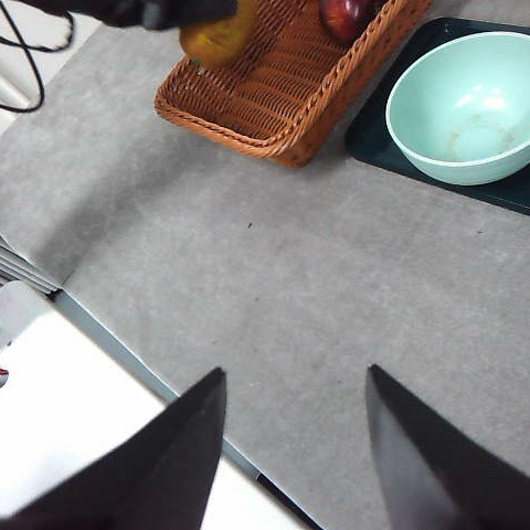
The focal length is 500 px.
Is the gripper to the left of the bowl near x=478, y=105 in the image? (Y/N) Y
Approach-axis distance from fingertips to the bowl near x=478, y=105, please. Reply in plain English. Around 31.0 cm to go.
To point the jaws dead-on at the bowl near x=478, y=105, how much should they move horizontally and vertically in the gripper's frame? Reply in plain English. You'd move 14.6 cm to the right and 4.6 cm up.
